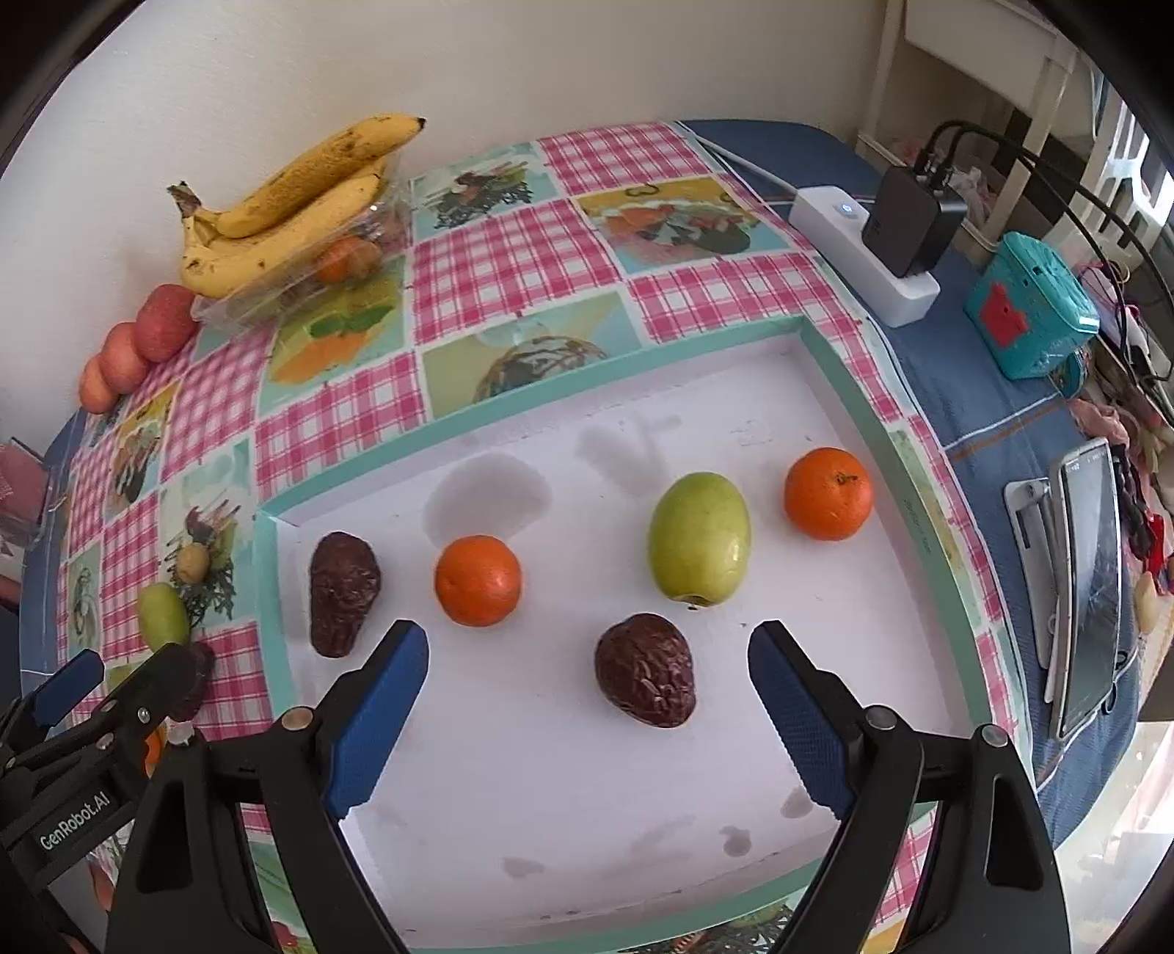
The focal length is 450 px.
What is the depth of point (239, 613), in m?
0.20
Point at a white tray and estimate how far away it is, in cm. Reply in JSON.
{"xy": [527, 813], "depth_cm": 15.5}
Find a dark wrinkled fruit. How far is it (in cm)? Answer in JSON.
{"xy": [642, 657], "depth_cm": 14.6}
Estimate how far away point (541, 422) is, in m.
0.21
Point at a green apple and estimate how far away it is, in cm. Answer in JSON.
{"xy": [698, 531], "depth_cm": 15.2}
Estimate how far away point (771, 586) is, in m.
0.18
